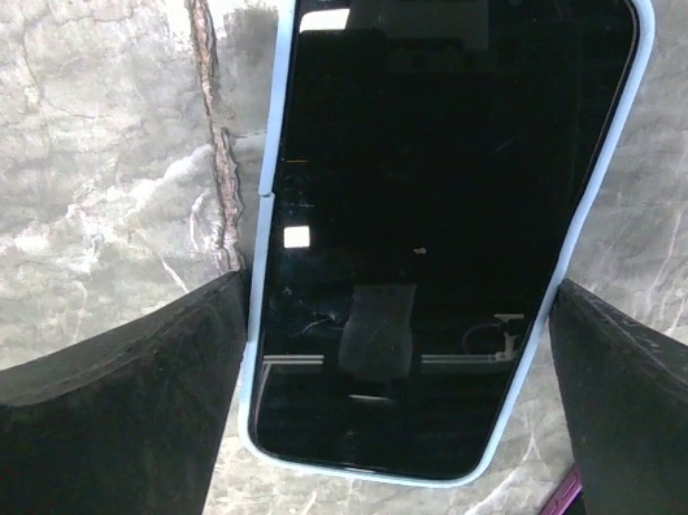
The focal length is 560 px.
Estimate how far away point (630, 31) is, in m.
0.117
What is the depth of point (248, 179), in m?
0.139
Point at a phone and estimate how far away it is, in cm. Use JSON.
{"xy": [464, 42], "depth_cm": 11.7}
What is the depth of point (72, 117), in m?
0.131
